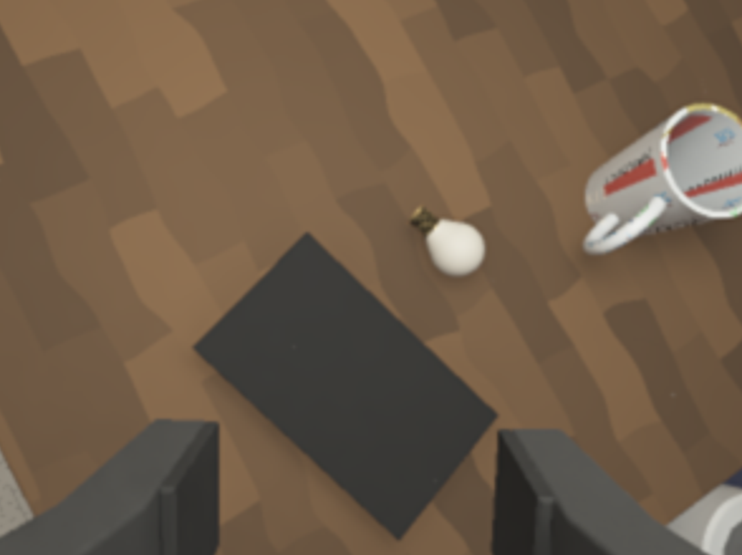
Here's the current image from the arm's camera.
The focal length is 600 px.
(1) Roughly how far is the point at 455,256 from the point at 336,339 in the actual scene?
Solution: 3.8 inches.
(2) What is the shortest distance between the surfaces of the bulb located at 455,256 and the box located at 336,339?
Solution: 1.8 inches.
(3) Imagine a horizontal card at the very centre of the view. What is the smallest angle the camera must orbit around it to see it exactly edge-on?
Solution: 75 deg.
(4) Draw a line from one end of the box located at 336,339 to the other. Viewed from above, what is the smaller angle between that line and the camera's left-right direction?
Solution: 42 deg.
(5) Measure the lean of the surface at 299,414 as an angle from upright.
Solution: 90 deg.
